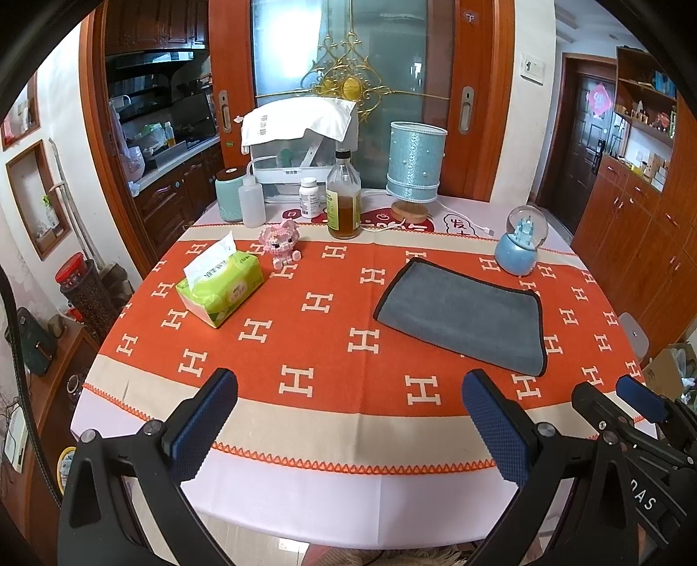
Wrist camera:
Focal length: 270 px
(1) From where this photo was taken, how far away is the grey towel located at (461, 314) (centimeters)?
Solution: about 42.7cm
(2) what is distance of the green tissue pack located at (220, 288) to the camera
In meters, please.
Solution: about 0.398m
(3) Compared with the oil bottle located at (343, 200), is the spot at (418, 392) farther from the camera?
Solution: no
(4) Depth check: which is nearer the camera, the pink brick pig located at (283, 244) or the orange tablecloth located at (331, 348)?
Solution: the orange tablecloth
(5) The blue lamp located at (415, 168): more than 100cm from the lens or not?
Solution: no
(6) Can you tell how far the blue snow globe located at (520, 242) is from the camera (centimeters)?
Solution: about 48.1cm
